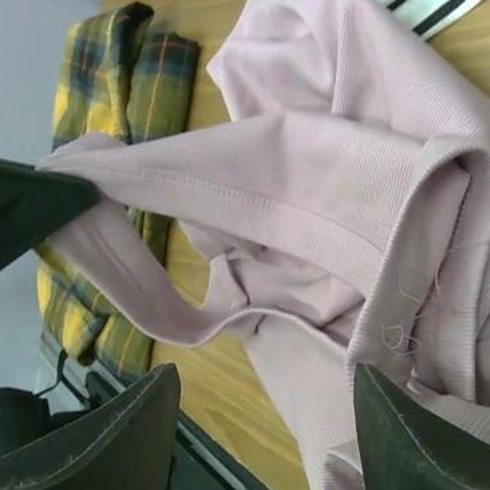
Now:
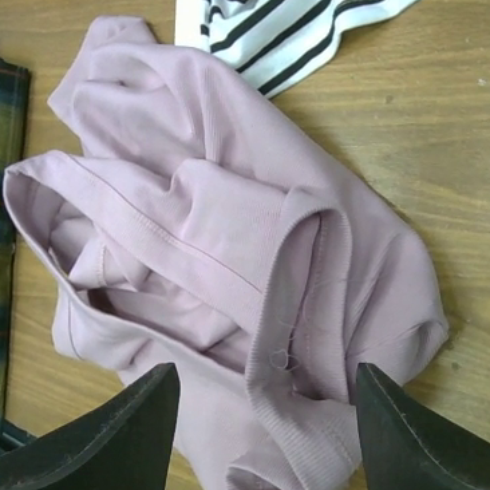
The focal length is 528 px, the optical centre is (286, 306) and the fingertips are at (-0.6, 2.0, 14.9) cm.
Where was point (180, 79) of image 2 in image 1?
[322, 21]
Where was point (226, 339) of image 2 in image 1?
[348, 313]
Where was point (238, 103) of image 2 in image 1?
[380, 41]
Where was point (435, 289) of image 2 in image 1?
out of view
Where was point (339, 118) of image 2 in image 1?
out of view
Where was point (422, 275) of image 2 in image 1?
out of view
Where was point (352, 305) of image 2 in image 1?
out of view
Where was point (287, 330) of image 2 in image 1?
[412, 304]
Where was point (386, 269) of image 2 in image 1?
out of view
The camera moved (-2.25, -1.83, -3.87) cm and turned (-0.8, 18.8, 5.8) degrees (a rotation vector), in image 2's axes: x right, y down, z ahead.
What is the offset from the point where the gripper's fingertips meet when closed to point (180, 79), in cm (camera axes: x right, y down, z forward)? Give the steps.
Same point in image 1: (322, 21)
Lens distortion: small
With the camera's turn undone = (322, 21) rotated by (0.8, -18.8, -5.8) degrees = (114, 6)
Shift in y = 6 - 79 = -73 px
Pixels from centre = 6 - 306 = -300 px
Depth = (focal length * move down - pixels from centre * move ahead) / shift = (528 * (-1.83) - (-300) * (-3.87)) / (-73) = (-966.24 - 1161) / (-73) = -2127.24 / (-73) = 29.1 cm
Right of the camera: about -5.9 cm
Down from the camera: about -12.7 cm
Offset = (right, down, depth) - fingertips = (-5.9, -12.7, 29.1) - (-0.6, 2.0, 14.9) = (-5.3, -14.7, 14.2) cm
Would the fingertips close on that exact spot? no
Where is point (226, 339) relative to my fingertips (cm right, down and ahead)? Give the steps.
Same point in image 1: (348, 313)
Lens distortion: small
With the camera's turn undone = (348, 313) rotated by (0.8, -18.8, -5.8) degrees = (173, 308)
Shift in x = 173 - 226 = -53 px
Pixels from centre = 173 - 286 = -113 px
Depth = (focal length * move right - pixels from centre * move ahead) / shift = (528 * (-2.25) - (-113) * (-3.87)) / (-53) = (-1188 - 437.31) / (-53) = -1625.31 / (-53) = 30.7 cm
Right of the camera = (x - centre x) * depth / focal length = (226 - 286) * 30.7 / 528 = -3.5 cm
Down from the camera = (y - centre y) * depth / focal length = (339 - 306) * 30.7 / 528 = 1.9 cm
Offset = (right, down, depth) - fingertips = (-3.5, 1.9, 30.7) - (-0.6, 2.0, 14.9) = (-2.9, -0.1, 15.8) cm
Would the fingertips close on that exact spot? no
